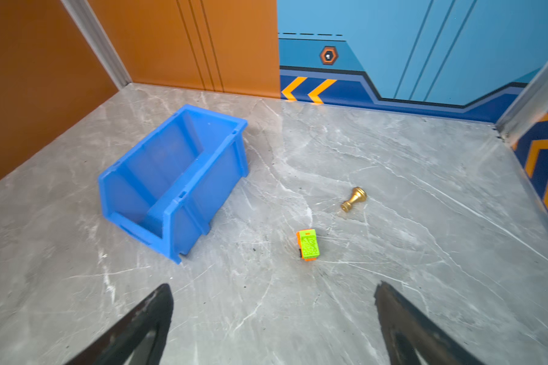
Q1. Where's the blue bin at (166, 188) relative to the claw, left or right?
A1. Left.

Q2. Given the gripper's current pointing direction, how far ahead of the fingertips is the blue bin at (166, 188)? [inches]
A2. About 12.4 in.

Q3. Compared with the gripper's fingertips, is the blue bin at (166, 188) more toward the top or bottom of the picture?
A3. Top.

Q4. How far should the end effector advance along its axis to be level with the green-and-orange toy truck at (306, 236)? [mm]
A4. About 186 mm.

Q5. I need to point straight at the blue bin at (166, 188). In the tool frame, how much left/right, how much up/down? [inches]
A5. 8.8 in left and 5.0 in down.

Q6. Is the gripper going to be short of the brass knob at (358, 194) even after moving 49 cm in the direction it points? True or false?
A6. False.

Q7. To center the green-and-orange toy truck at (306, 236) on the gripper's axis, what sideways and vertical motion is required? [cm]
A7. 5.3 cm right and 13.7 cm down.

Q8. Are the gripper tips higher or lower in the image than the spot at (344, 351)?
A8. Higher.

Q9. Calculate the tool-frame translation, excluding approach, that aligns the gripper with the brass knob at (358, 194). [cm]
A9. 15.7 cm right and 10.7 cm down.

